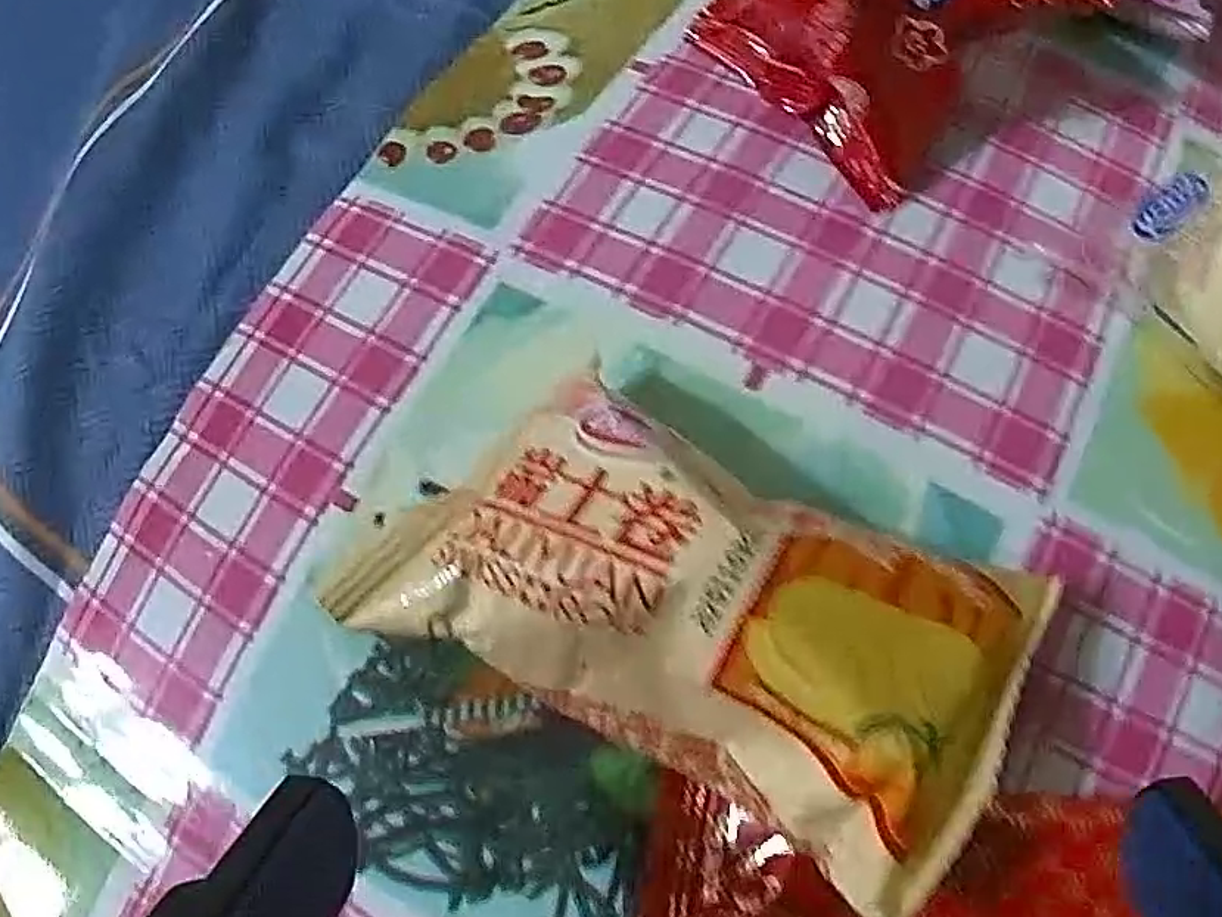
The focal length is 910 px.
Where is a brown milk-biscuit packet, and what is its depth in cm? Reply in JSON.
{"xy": [833, 673], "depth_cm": 12.0}
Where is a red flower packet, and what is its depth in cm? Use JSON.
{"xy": [851, 21], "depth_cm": 16.4}
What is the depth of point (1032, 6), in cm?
16.2
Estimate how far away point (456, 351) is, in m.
0.177
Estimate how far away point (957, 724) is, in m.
0.125
